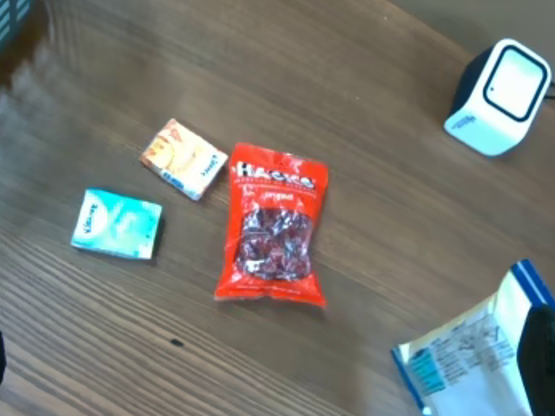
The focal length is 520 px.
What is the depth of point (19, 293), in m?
0.462
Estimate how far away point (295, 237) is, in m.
0.521
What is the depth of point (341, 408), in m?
0.519
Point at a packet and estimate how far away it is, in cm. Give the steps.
Position in the image: (277, 181)
Endpoints: (270, 296), (279, 153)
Size in the image = √((279 − 270)² + (296 − 153)²) = 143 px
Physical size ≈ 15.5 cm
Distance from the camera = focal length × physical size / size in the image = 520 × 15.5 / 143 = 56.4 cm
